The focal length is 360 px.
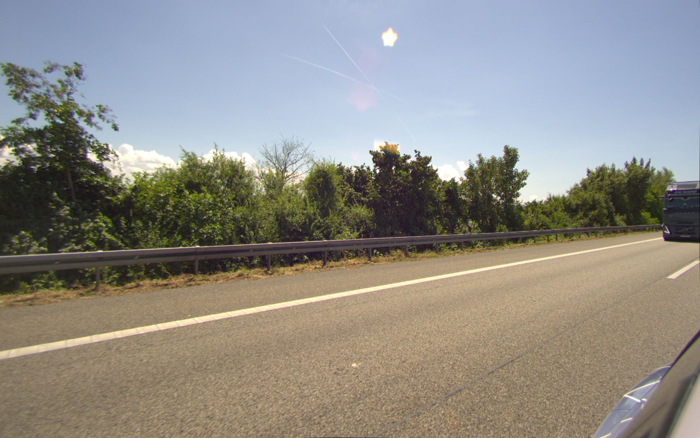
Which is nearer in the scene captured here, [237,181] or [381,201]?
[237,181]

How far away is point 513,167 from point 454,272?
65.4 ft

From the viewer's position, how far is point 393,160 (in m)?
18.1

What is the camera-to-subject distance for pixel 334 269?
33.2ft

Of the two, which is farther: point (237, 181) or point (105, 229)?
point (237, 181)

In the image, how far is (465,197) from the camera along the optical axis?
22.0 meters

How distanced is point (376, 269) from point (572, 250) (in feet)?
33.6

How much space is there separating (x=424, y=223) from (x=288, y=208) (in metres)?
8.91

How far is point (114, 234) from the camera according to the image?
30.7ft

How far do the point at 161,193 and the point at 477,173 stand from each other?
779 inches

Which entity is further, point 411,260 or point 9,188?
point 411,260

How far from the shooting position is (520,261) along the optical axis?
38.8 feet

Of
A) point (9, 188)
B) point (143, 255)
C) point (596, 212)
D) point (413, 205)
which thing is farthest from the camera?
point (596, 212)

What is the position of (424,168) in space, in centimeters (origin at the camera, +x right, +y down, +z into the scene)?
(427, -239, 1950)

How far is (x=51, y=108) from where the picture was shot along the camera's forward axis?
9494 millimetres

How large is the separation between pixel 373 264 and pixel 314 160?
763cm

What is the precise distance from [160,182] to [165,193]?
1.24 feet

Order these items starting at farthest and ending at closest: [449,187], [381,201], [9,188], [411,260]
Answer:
[449,187]
[381,201]
[411,260]
[9,188]

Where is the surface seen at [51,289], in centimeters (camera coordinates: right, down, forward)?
(-588, 143, 724)

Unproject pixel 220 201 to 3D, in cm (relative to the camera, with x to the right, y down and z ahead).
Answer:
(-434, -46, 1253)

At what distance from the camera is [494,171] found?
24614 millimetres

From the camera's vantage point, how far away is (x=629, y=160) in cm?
4937

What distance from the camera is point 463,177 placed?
24.5m
